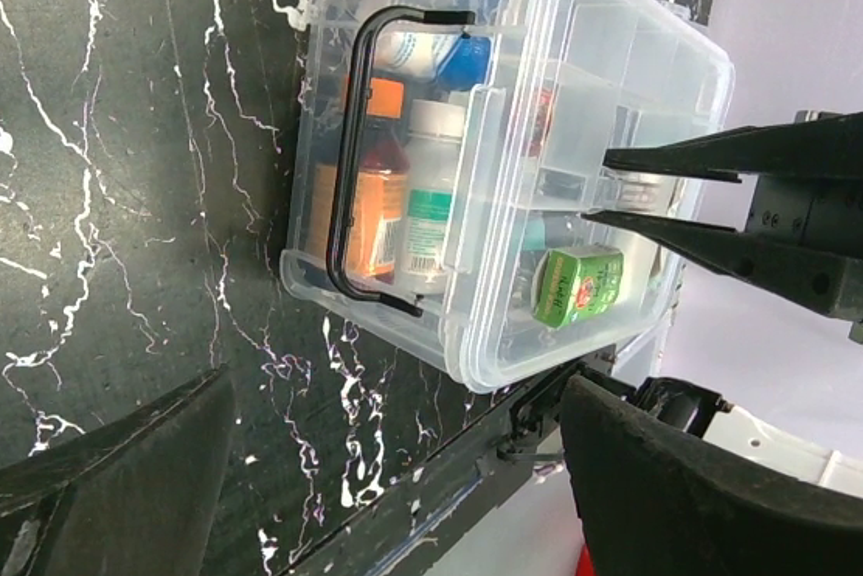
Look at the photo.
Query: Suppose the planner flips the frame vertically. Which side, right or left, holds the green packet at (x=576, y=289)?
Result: Right
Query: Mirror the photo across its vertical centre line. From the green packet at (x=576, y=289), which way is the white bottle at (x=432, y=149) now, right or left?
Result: Right
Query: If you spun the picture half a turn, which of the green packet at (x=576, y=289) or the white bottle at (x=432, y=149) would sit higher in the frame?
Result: The green packet
